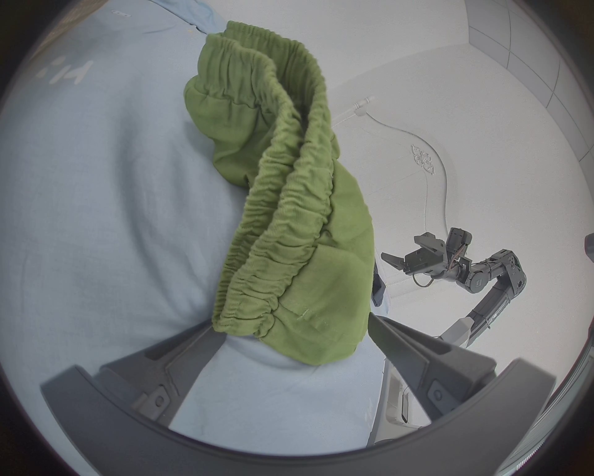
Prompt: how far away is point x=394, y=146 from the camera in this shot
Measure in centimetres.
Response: 85.7 centimetres

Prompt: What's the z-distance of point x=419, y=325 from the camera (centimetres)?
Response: 68.0 centimetres

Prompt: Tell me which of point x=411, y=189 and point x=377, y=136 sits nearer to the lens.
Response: Point x=411, y=189

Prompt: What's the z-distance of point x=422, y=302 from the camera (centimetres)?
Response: 67.9 centimetres

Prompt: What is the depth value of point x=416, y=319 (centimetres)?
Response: 68.9 centimetres

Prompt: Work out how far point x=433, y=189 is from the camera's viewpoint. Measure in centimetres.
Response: 71.4 centimetres

